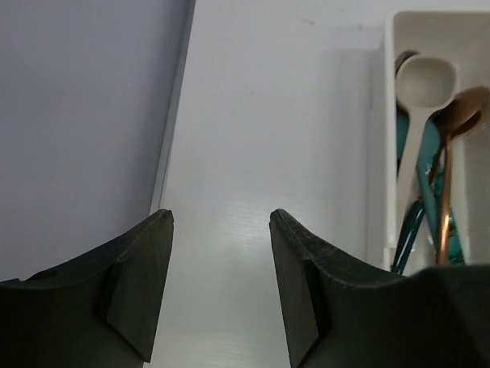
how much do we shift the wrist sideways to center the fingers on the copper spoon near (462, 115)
right 197 mm
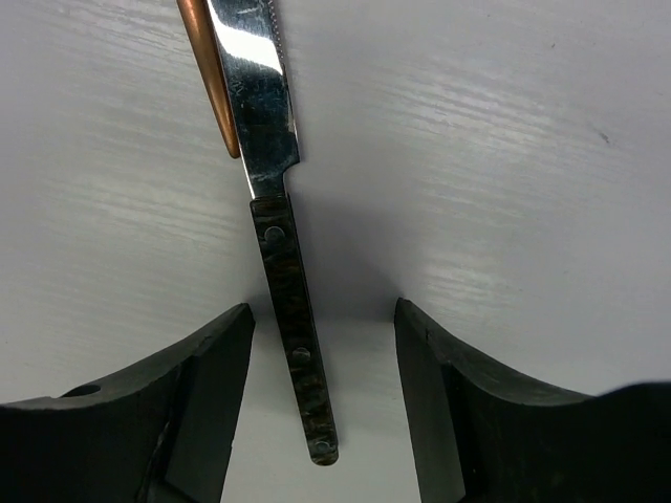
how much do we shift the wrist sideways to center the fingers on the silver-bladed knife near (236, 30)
left 22 mm
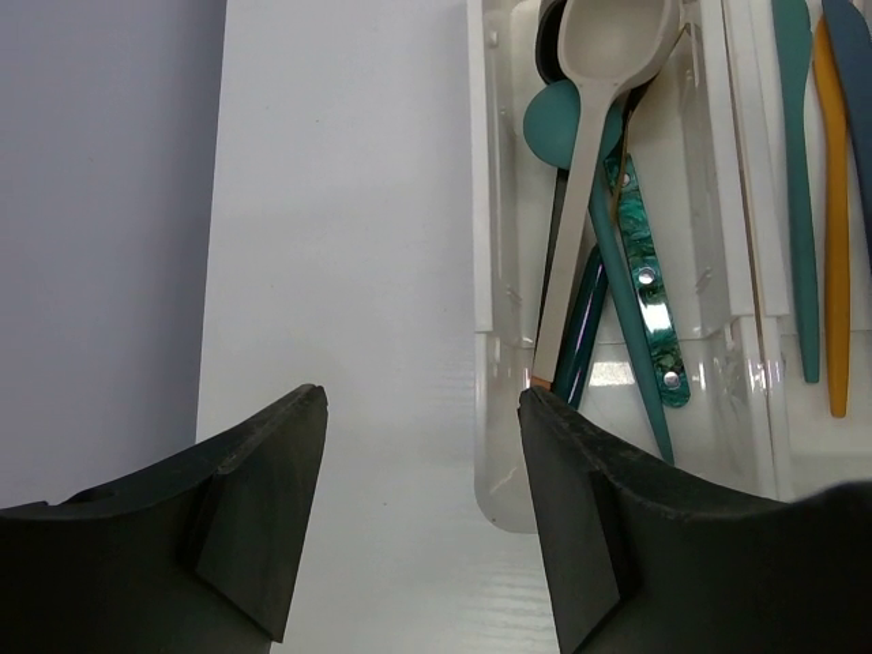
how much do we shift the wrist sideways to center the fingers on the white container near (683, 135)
right 119 mm
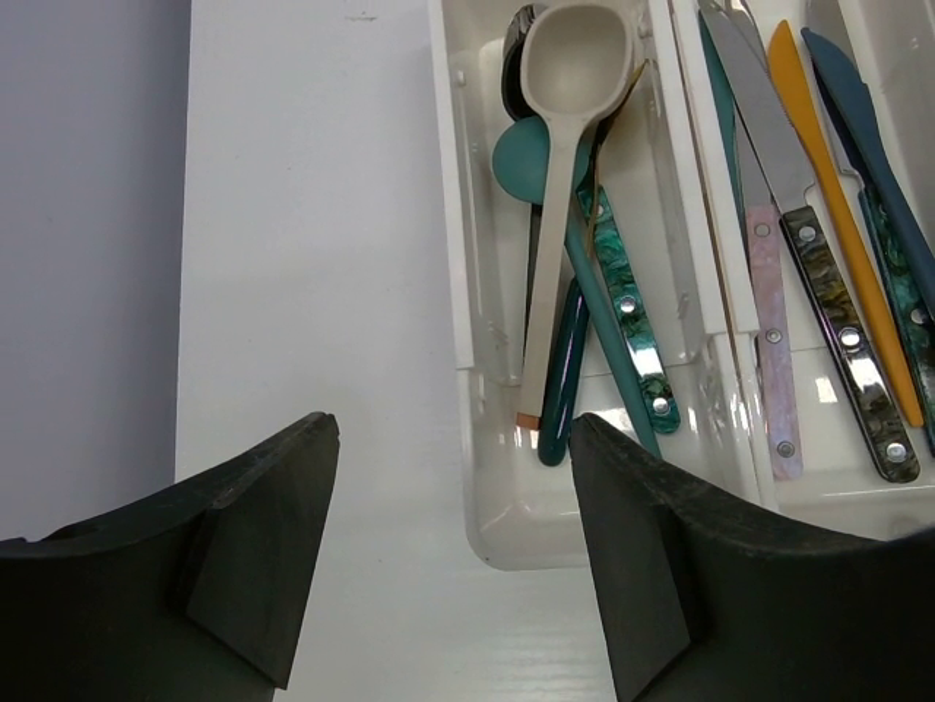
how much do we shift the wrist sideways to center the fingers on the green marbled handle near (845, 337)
right 154 mm
